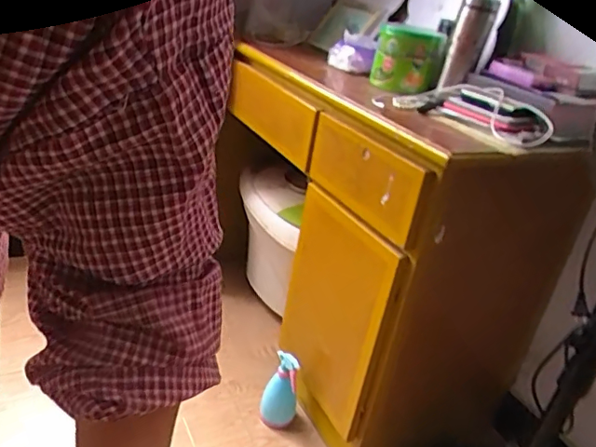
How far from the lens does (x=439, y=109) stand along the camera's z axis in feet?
3.25

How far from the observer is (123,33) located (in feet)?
0.71

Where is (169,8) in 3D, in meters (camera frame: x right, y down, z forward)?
(-0.056, -0.095, 0.234)

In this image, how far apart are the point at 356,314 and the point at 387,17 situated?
78.5cm

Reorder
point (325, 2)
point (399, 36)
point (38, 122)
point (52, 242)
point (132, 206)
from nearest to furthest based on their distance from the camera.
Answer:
1. point (38, 122)
2. point (132, 206)
3. point (52, 242)
4. point (399, 36)
5. point (325, 2)

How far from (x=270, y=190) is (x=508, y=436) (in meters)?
0.90

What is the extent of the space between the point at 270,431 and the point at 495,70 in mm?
942

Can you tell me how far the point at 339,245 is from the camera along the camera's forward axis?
1.07m

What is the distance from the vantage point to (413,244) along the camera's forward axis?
35.41 inches

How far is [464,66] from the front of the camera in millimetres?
1096

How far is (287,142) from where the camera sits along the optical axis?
3.946 ft

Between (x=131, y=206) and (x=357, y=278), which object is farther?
(x=357, y=278)

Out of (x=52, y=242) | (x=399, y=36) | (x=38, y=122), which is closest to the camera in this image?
(x=38, y=122)

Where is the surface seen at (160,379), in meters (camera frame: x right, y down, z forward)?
(-0.086, 0.097, 0.331)

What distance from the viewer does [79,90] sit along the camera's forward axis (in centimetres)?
23.3

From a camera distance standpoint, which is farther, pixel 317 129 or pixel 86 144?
pixel 317 129

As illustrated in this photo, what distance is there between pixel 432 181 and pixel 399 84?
0.38m

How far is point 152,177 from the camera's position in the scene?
28.4 cm

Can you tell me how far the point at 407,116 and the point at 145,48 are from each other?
0.78 meters

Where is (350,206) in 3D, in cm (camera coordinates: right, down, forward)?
(10.1, -3.3, 102.2)

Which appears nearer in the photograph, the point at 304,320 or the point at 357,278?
the point at 357,278

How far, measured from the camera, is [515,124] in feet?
3.06

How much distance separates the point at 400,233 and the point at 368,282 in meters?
0.15
